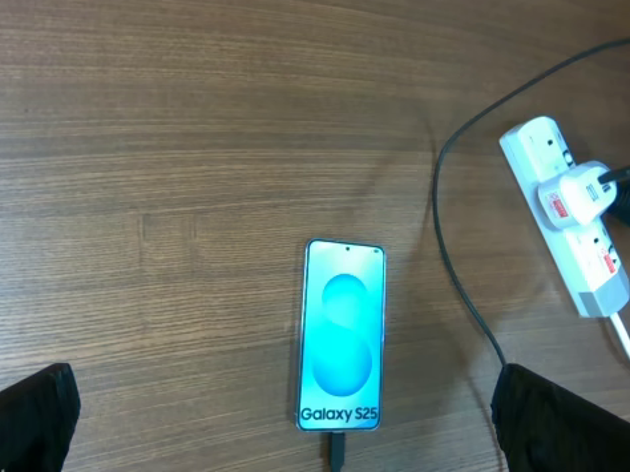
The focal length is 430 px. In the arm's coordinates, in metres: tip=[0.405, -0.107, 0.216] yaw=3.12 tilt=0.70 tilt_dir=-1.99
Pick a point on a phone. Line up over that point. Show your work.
Phone: pixel (340, 360)
Spot straight below the gripper: (188, 332)
Gap right in the image ≈ 0.117 m
Gap up in the image ≈ -0.022 m
Image right, in the arm's axes = (cos(yaw), sin(yaw)) = (cos(3.12), sin(3.12)) = (-1.000, 0.022)
Image up, in the arm's axes = (-sin(yaw), cos(yaw)) = (-0.022, -1.000)
Move = gap right × image right + gap up × image up = 0.117 × (-1.000, 0.022) + (-0.022) × (-0.022, -1.000) = (-0.117, 0.025) m
New position = tip + move = (0.405, -0.107) + (-0.117, 0.025) = (0.288, -0.082) m
Length of the move = √((-0.117)² + 0.025²) = 0.120 m
Lined up before the move (within 0.02 m)? 0.120 ≥ 0.02, so no
